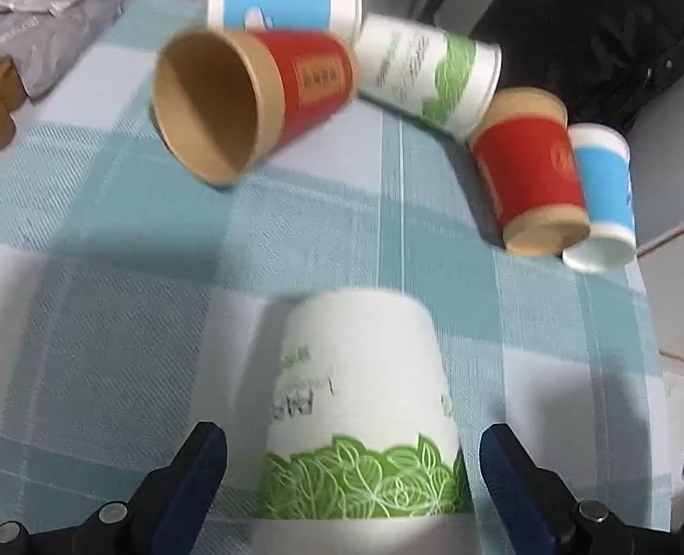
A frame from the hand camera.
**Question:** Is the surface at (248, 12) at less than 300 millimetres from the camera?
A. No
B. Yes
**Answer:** B

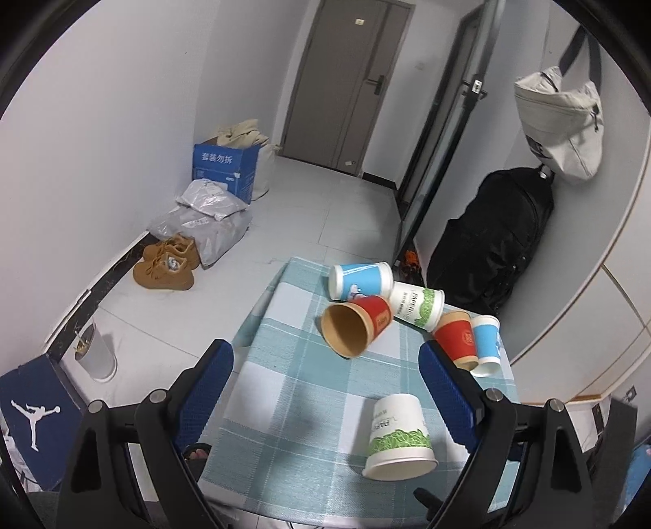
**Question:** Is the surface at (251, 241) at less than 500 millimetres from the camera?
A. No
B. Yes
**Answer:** A

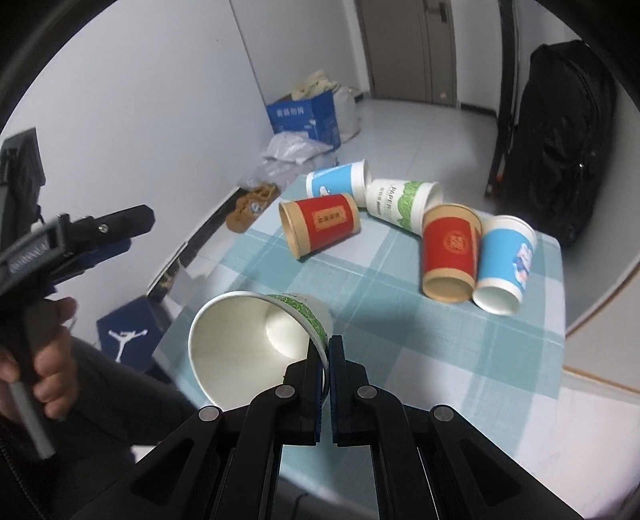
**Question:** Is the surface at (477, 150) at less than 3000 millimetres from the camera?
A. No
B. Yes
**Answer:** B

